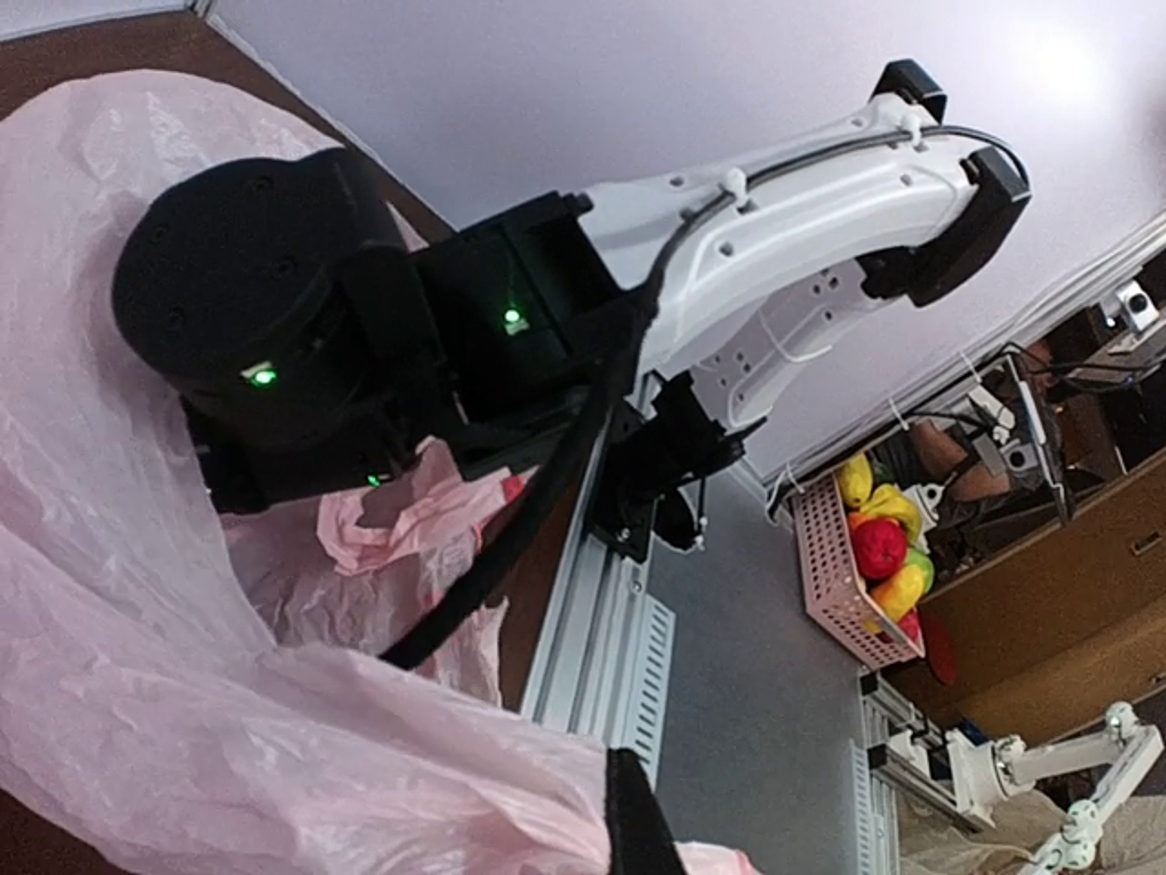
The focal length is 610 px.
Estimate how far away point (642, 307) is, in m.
0.19
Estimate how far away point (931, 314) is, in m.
0.66
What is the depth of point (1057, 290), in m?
0.59
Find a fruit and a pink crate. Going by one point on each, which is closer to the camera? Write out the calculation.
Fruit: pixel (857, 478), depth ≈ 80.0 cm
Pink crate: pixel (840, 602), depth ≈ 69.6 cm
Compare the depths: 69.6 < 80.0
Closer to the camera: pink crate
